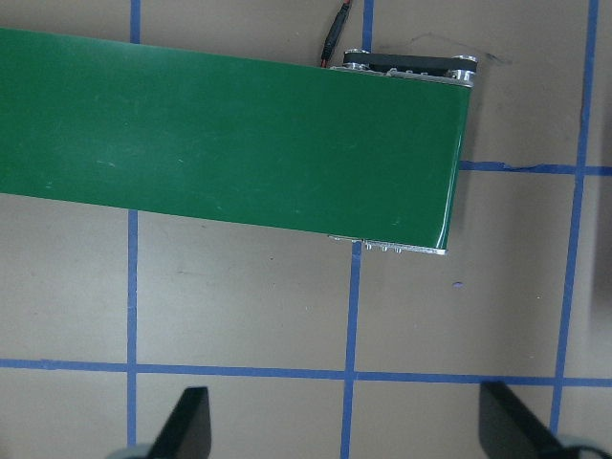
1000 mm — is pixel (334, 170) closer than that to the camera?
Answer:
Yes.
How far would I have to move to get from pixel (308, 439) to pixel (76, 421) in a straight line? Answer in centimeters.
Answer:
Approx. 26.5 cm.
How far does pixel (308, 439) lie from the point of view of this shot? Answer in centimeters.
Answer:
Approx. 50.6 cm.
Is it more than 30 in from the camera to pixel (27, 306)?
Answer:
No.
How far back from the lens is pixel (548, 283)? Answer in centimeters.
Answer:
Approx. 49.1 cm.
